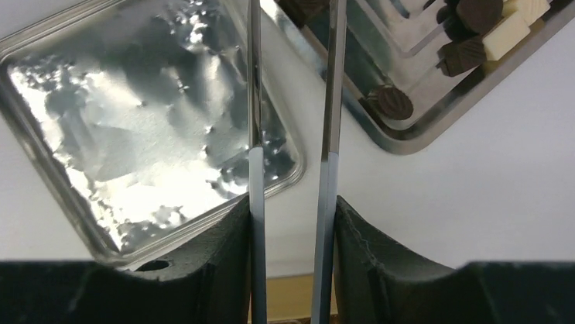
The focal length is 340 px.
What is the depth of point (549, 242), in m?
0.314
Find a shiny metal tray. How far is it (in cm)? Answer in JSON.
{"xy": [114, 81], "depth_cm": 24.9}
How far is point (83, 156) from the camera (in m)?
0.256
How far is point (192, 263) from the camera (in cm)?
7.5
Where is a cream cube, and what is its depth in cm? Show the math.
Pixel: (511, 30)
Edge pixels: (486, 52), (523, 20)
Apparent span = √((523 - 486)² + (52 - 20)²) = 49 px
Actual span ≈ 3.9 cm
Depth = focal length · actual span / apparent span = 340 · 3.9 / 49 = 27.1 cm
